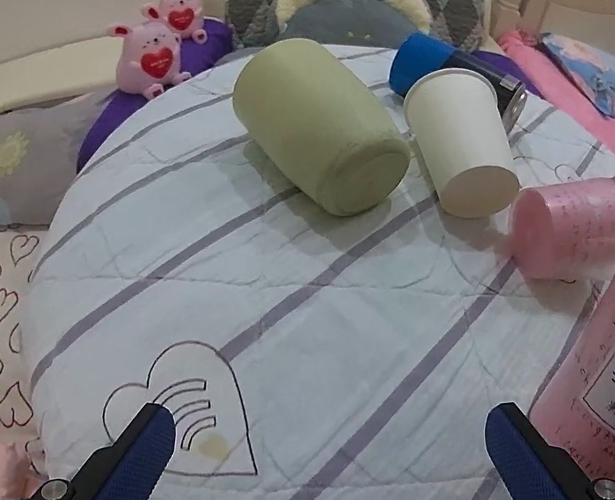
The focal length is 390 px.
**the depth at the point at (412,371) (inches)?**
6.7 inches.

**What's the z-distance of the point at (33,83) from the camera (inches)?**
Looks like 34.5 inches.

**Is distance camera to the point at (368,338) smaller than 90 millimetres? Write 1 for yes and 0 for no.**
0

